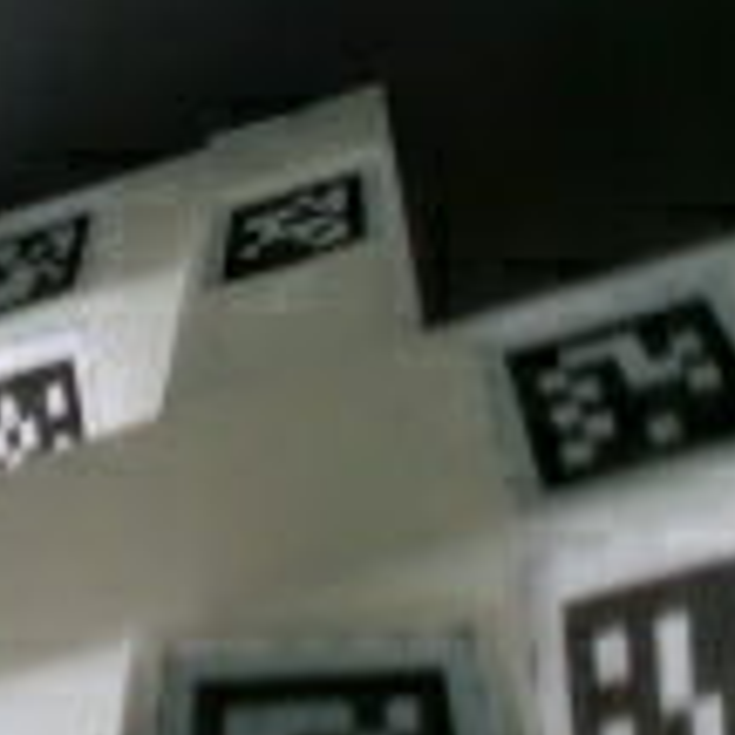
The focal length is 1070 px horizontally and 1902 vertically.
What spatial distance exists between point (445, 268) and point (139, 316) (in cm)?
5.8

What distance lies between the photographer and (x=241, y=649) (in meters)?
0.082

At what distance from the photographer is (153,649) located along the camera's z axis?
0.083 meters

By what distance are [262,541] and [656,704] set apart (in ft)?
0.110

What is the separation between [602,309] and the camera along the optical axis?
0.112m

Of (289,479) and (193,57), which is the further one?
(193,57)

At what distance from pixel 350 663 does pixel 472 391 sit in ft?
0.096

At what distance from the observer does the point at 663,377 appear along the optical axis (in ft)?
0.332

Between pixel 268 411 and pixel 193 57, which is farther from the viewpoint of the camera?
pixel 193 57

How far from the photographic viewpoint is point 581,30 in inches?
7.18

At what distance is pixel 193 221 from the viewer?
0.163m

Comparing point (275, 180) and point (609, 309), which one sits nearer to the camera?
point (609, 309)

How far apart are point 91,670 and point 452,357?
41 millimetres

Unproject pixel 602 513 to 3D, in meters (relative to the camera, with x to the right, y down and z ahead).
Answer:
(0.019, 0.007, 0.090)

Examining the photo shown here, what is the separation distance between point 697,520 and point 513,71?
0.327ft

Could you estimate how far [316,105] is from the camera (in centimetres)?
18.2

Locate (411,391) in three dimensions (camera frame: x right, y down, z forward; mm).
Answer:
(4, 1, 108)

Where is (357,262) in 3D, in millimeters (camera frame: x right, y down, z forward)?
(-1, -8, 136)

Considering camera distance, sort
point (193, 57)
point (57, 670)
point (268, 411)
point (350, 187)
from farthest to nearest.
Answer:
point (193, 57)
point (350, 187)
point (268, 411)
point (57, 670)

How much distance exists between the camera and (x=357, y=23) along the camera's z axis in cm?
18.0

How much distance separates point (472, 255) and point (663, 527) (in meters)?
0.101

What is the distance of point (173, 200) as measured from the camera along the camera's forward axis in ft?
0.557

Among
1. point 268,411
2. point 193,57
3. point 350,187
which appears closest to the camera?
point 268,411
